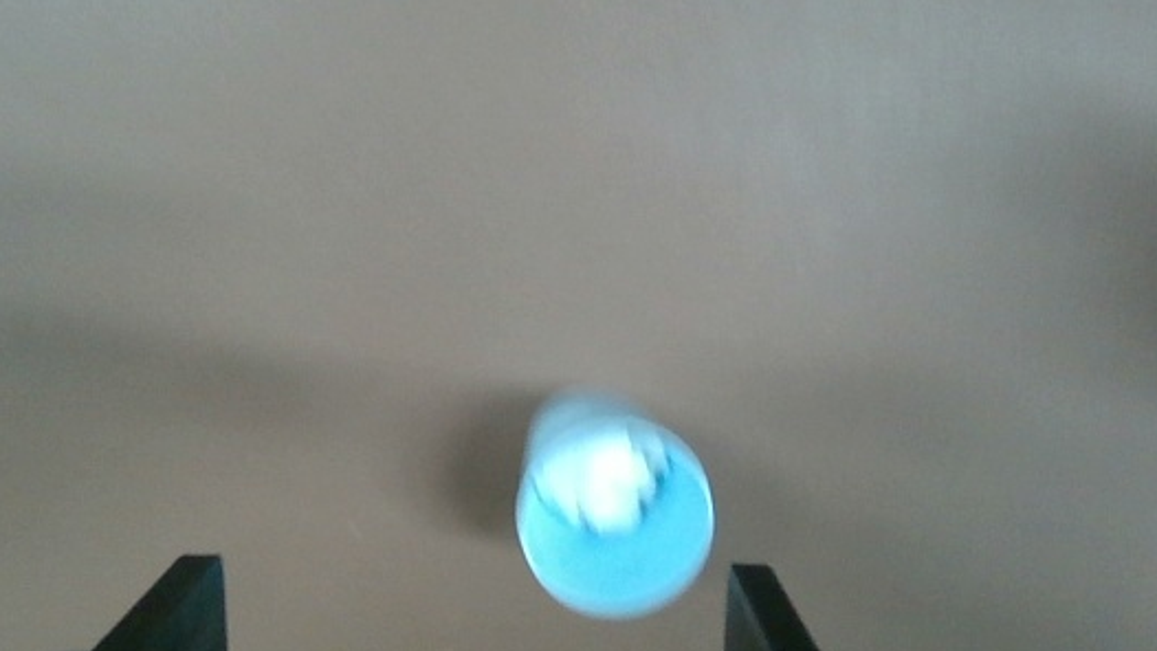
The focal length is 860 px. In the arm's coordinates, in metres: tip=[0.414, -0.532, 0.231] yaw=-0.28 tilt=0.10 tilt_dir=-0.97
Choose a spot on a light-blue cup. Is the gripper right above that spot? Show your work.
Light-blue cup: at (614, 509)
Going straight down, the gripper lands at: (468, 343)
Offset right in the image ≈ 0.063 m
Offset up in the image ≈ -0.072 m
Image right, in the arm's axes = (cos(yaw), sin(yaw)) = (cos(-0.28), sin(-0.28)) = (0.961, -0.276)
Image up, in the arm's axes = (-sin(yaw), cos(yaw)) = (0.276, 0.961)
Move = offset right × image right + offset up × image up = 0.063 × (0.961, -0.276) + (-0.072) × (0.276, 0.961) = (0.041, -0.087) m
Target = tip + move = (0.414, -0.532) + (0.041, -0.087) = (0.455, -0.619) m
Length of the move = √(0.041² + (-0.087)²) = 0.096 m
Lined up (within 0.02 m)? 0.096 ≥ 0.02, so no
